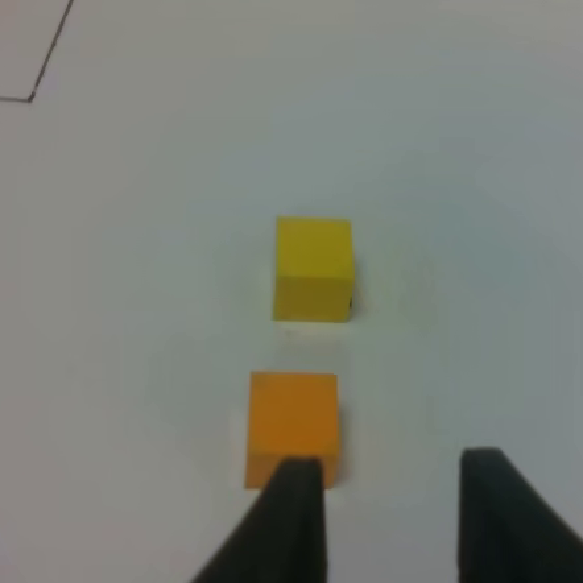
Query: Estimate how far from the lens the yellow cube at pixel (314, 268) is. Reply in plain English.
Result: The yellow cube at pixel (314, 268) sits about 40.5 cm away.
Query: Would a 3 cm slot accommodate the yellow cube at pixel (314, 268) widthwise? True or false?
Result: false
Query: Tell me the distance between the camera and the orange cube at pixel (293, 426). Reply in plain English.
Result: About 35.3 cm.
